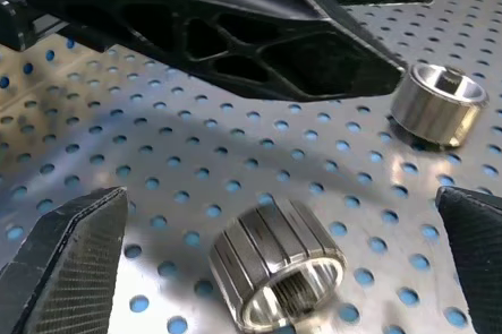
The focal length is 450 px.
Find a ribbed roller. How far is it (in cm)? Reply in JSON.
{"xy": [277, 265], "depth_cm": 11.8}
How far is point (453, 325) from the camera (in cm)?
14.1
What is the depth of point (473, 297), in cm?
8.7
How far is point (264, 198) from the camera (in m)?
0.184
